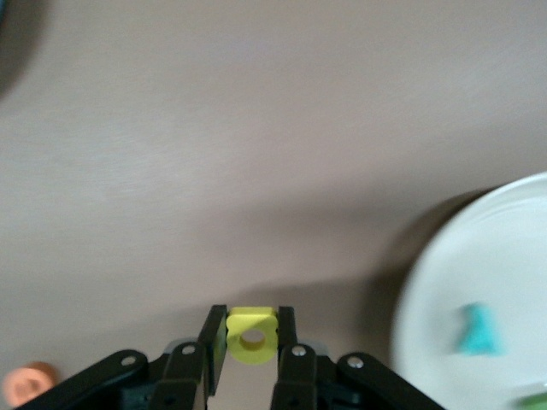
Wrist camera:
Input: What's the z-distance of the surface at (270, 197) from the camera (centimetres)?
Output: 20.9 cm.
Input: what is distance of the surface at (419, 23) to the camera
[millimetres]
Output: 205 mm.
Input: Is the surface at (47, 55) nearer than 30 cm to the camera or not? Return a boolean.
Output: True
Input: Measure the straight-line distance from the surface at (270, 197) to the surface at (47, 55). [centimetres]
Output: 16.2 cm.
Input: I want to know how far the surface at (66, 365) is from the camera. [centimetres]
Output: 21.0 cm.
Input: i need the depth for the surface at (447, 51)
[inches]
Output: 8.1 in.
